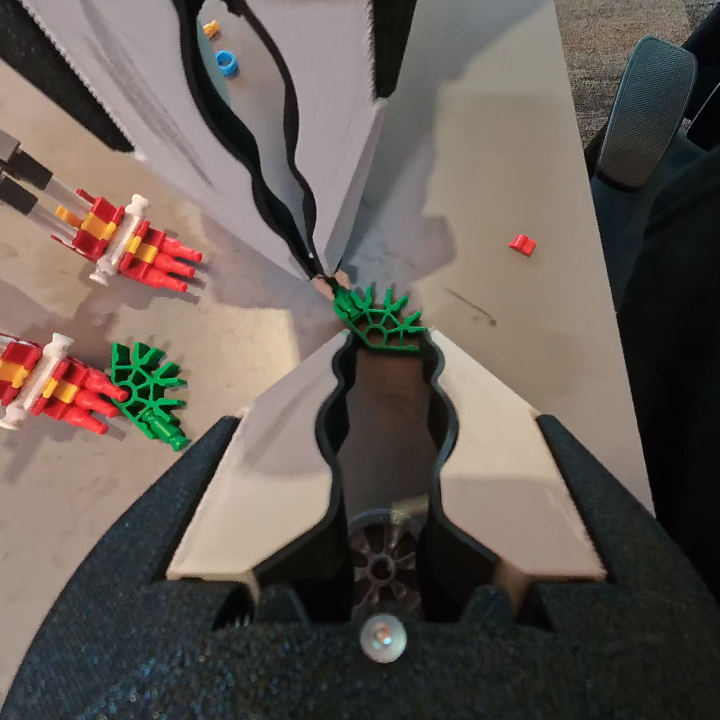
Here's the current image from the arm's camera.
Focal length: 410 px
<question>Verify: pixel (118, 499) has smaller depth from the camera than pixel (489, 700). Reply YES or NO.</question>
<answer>NO</answer>
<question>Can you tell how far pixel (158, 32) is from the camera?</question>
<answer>Roughly 8.3cm from the viewpoint.</answer>
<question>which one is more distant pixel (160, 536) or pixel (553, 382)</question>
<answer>Pixel (553, 382), it's more distant.</answer>
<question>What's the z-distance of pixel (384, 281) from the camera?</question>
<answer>16.0cm from the camera.</answer>
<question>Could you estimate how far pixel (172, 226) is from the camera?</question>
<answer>Estimated at 16.8cm.</answer>
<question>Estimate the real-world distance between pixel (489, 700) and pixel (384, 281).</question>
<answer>It's about 13.6cm.</answer>
